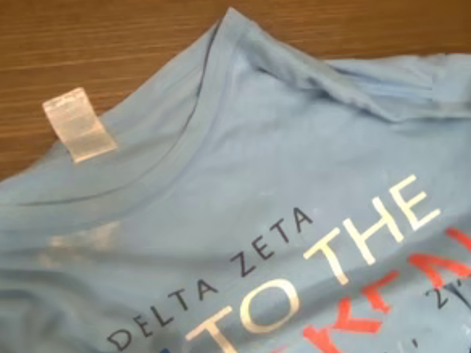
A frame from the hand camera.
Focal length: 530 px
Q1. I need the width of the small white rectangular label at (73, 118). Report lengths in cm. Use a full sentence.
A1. The real-world width of the small white rectangular label at (73, 118) is close to 2.6 cm.

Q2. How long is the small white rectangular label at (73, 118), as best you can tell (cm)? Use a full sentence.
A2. Physically, the small white rectangular label at (73, 118) is about 4.4 cm in length.

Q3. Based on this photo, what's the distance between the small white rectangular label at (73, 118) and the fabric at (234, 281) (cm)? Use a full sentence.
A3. Going straight from the small white rectangular label at (73, 118) to the fabric at (234, 281) covers 14.1 cm.

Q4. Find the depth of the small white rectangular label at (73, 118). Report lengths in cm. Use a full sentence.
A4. Measured from the camera, the small white rectangular label at (73, 118) is 32.4 cm away.

